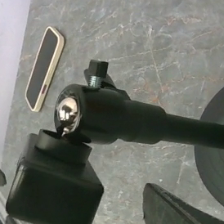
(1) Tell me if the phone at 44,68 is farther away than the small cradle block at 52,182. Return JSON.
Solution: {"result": true}
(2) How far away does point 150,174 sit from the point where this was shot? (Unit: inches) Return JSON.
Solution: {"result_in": 14}
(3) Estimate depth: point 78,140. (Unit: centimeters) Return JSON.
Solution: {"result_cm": 15}
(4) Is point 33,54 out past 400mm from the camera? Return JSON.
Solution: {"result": true}
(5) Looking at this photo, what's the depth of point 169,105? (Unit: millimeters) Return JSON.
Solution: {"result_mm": 342}
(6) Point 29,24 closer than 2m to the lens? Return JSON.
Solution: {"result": true}
